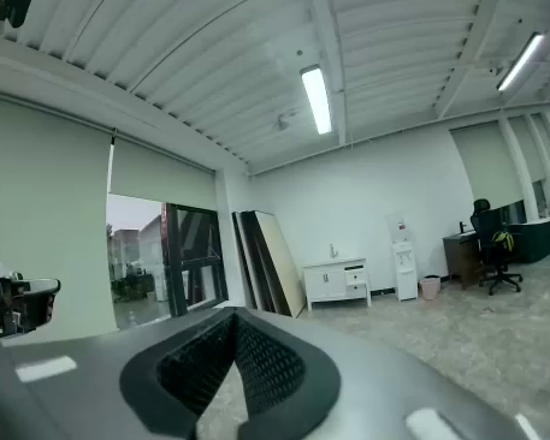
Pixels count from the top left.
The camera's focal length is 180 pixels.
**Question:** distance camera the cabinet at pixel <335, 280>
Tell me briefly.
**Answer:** Roughly 289 cm from the viewpoint.

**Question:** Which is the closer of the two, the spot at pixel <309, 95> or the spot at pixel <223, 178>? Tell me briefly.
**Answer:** The spot at pixel <309, 95> is closer.

